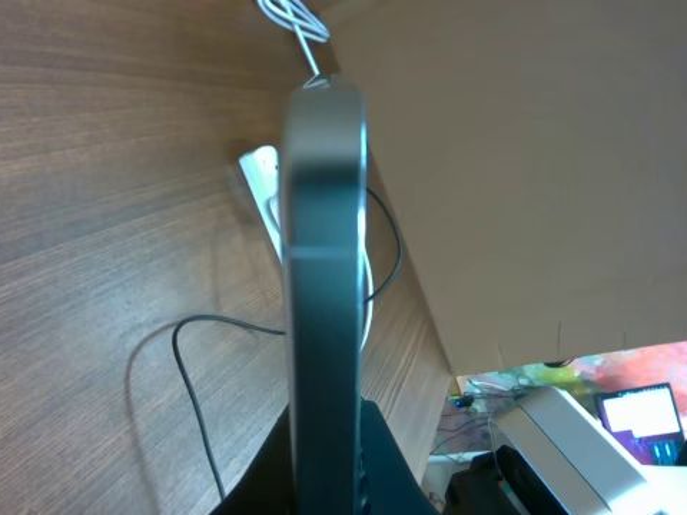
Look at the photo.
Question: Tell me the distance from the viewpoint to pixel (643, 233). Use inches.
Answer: 31.2 in

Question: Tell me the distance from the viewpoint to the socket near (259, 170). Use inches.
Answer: 20.7 in

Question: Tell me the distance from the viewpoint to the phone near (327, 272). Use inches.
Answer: 2.2 in

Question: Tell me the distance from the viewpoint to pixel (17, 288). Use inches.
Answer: 11.8 in

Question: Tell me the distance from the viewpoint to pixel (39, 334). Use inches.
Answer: 12.0 in

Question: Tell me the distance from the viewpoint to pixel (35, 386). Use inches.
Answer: 11.6 in

